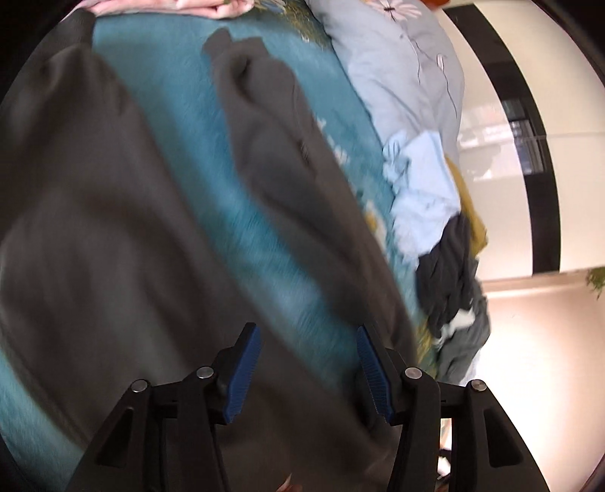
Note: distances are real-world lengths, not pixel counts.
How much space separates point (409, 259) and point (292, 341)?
0.901 feet

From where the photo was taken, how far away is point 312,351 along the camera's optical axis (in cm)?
20.2

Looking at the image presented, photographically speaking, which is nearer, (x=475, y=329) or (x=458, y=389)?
(x=458, y=389)

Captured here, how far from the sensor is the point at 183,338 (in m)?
0.12

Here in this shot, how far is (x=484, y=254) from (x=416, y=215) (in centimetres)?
151.1

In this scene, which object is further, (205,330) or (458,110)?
(458,110)

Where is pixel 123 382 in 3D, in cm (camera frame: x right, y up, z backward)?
(-10.6, -6.8, -9.1)

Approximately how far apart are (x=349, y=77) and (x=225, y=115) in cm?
31.7

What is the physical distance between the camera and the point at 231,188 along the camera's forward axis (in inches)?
6.36

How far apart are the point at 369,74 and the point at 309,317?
431 mm

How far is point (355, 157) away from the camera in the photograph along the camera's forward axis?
300 millimetres

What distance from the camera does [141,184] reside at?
0.11 m

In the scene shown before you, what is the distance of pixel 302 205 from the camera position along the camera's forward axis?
18.3cm

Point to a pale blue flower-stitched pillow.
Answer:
(404, 64)

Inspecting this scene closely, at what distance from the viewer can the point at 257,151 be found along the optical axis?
16.4 cm

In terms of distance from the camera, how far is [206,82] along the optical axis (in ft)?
0.47

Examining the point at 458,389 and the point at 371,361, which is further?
the point at 371,361

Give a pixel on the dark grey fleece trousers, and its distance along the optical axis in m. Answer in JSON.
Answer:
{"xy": [113, 235], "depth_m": 0.099}

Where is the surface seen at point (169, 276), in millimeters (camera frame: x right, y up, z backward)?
(-81, -6, -123)
